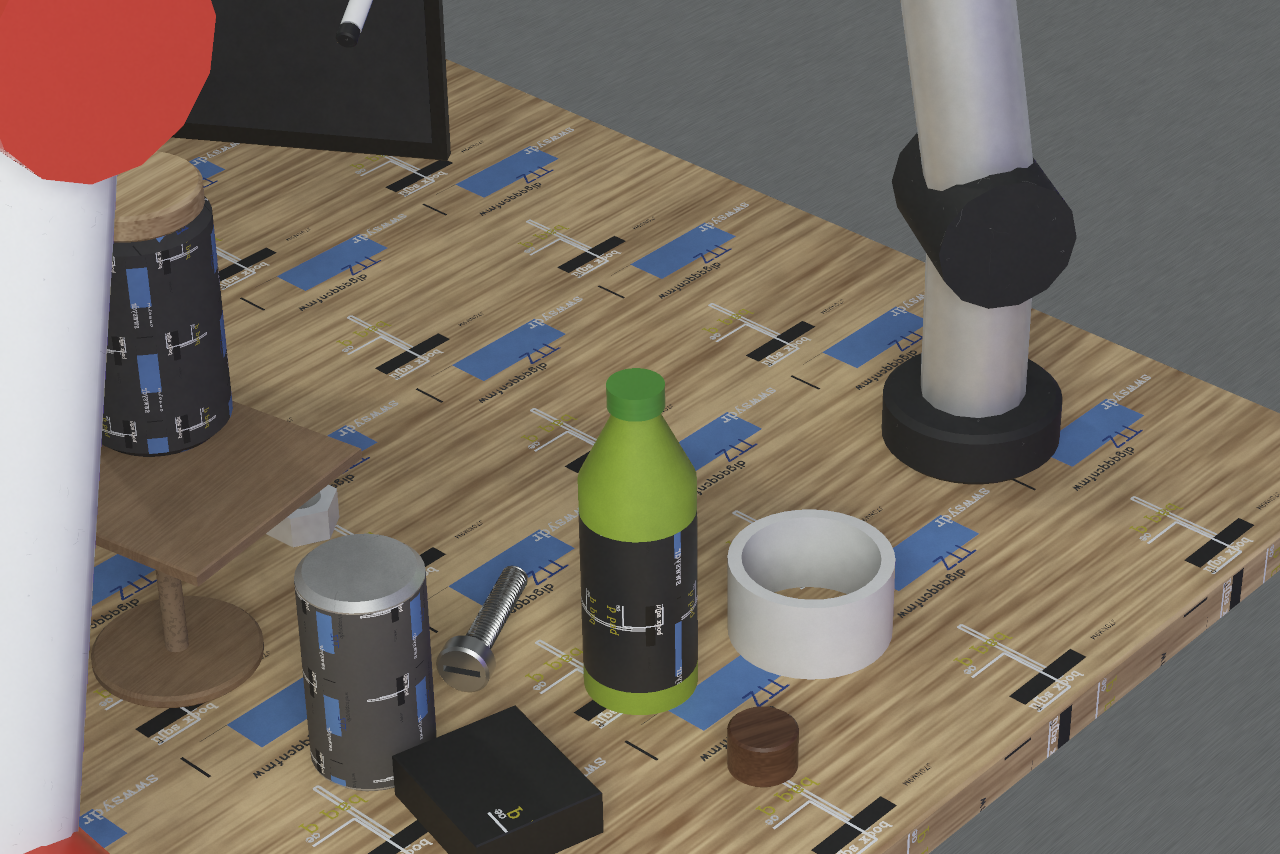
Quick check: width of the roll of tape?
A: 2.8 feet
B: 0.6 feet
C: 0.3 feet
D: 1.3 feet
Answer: C
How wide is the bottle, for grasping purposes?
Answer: 0.2 feet
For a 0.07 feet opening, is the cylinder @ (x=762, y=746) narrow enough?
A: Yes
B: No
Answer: B
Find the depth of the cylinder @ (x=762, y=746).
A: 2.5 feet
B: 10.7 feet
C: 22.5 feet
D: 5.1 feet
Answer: D
